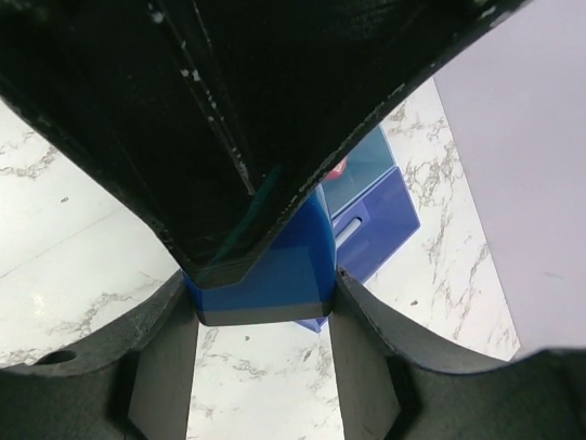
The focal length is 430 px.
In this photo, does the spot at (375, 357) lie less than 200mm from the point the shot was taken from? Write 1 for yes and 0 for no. 1
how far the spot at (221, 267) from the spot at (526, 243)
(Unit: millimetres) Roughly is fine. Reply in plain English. About 605mm, straight-line.
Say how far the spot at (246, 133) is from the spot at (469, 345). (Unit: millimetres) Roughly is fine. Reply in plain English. They're about 652mm apart.
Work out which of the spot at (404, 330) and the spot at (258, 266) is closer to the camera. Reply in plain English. Going with the spot at (404, 330).
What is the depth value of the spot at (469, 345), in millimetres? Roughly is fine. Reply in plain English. The depth is 633mm.
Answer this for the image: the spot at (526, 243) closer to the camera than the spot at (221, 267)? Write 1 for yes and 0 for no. 0
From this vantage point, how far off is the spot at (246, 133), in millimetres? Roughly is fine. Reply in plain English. That's 72mm.
